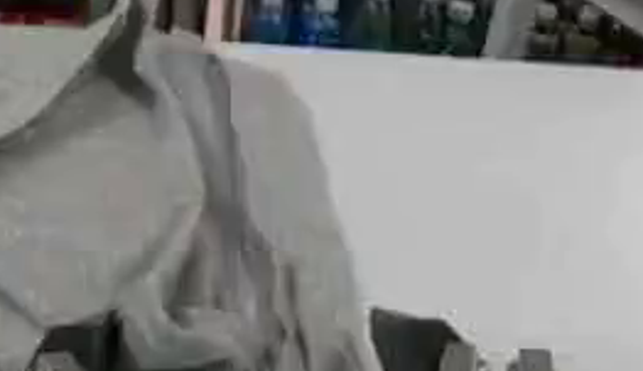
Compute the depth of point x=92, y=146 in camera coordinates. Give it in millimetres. 308
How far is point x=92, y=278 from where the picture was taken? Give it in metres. 0.240
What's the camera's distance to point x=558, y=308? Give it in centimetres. 27.8
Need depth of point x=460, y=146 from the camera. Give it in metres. 0.370
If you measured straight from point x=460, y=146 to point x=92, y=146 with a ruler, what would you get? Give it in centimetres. 16.2
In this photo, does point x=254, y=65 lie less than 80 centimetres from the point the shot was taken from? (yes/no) yes
